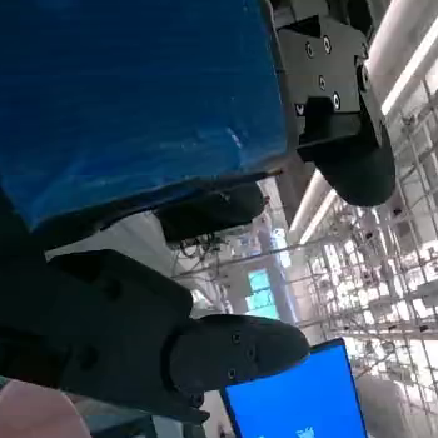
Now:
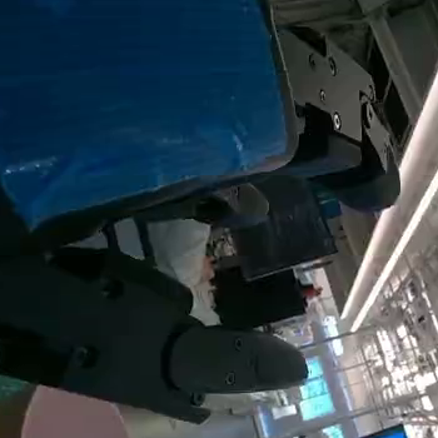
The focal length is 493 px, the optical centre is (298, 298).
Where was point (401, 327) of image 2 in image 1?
[348, 242]
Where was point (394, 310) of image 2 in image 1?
[343, 226]
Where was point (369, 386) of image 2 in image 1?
[314, 299]
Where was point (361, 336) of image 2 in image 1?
[308, 249]
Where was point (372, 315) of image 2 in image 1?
[321, 229]
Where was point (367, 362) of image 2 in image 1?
[313, 275]
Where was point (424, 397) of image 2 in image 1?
[367, 311]
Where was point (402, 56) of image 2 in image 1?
out of view
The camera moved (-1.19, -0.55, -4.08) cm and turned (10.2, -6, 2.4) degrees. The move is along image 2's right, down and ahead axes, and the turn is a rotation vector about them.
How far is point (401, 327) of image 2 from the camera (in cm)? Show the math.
In image 1: (348, 242)
Lens distortion: small
Corrected for the turn = (348, 242) rotated by (-10.2, 6, -2.4) degrees = (400, 327)
Disparity in x = 400 - 401 = -1 px, too small to triangulate
Depth by eye ~ 622.9 cm
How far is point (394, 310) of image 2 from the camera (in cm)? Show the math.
In image 1: (343, 226)
Lens distortion: small
Corrected for the turn = (343, 226) rotated by (-10.2, 6, -2.4) degrees = (394, 311)
Disparity in y = 311 - 310 = 1 px, too small to triangulate
Depth by eye ~ 626.1 cm
